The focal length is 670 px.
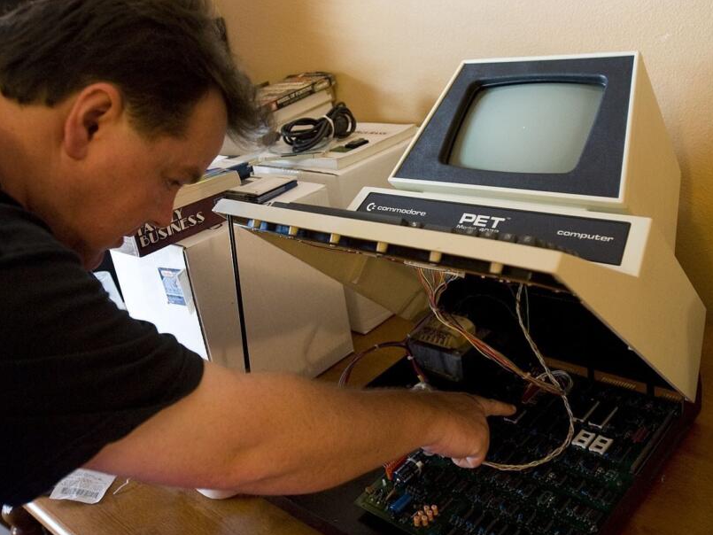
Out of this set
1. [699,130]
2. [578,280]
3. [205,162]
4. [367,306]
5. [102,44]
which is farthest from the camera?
[367,306]

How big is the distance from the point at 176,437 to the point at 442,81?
971mm

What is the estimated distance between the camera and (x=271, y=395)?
67 centimetres

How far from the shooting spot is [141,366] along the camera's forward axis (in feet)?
1.91

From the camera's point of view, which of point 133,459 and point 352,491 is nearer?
point 133,459

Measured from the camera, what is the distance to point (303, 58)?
1.58m

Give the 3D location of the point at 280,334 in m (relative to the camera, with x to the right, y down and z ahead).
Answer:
(-0.14, 0.12, 1.19)

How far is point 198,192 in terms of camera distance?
108 centimetres

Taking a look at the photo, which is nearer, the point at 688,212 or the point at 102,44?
the point at 102,44

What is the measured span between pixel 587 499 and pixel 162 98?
667mm

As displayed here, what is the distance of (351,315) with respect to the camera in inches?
53.7

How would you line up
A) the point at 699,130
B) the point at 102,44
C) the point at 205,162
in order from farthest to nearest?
the point at 699,130 → the point at 205,162 → the point at 102,44

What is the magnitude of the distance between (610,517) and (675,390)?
196 mm

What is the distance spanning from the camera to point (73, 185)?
30.1 inches

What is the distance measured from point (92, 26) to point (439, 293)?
1.87ft

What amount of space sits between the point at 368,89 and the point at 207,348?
0.71 m

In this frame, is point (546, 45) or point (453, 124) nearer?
point (453, 124)

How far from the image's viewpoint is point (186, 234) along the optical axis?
106 cm

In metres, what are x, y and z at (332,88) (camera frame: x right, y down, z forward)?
(-0.06, -0.41, 1.53)

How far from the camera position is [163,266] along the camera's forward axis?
1094 mm

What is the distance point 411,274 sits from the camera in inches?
44.3

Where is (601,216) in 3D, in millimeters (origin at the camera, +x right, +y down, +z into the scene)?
(265, -56, 748)

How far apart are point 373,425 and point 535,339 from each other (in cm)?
36
